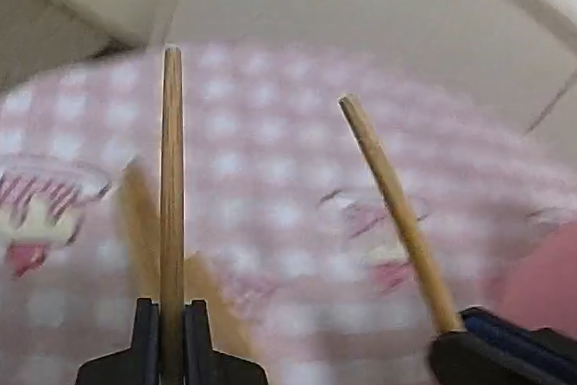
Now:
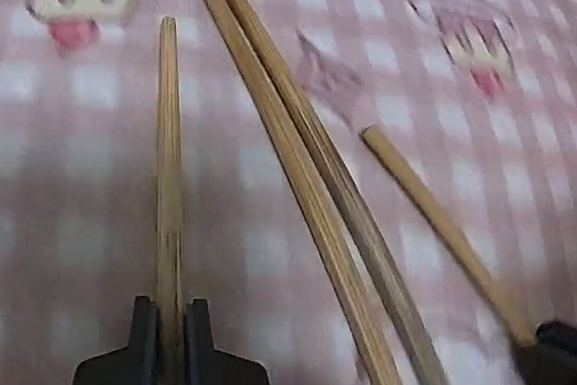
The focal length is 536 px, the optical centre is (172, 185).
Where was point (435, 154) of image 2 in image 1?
[336, 353]
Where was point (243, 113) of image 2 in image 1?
hidden
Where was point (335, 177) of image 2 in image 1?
hidden
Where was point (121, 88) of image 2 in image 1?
[68, 310]
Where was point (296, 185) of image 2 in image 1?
out of view
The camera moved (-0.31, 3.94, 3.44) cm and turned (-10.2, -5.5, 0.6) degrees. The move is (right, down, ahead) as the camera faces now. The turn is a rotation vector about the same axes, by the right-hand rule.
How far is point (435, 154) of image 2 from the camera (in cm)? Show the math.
Same point in image 1: (336, 353)
Lens distortion: too large to triangulate
Estimated depth ≈ 15.9 cm
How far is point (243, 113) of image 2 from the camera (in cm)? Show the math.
Same point in image 1: hidden, so can't triangulate
Estimated depth ≈ 15.6 cm
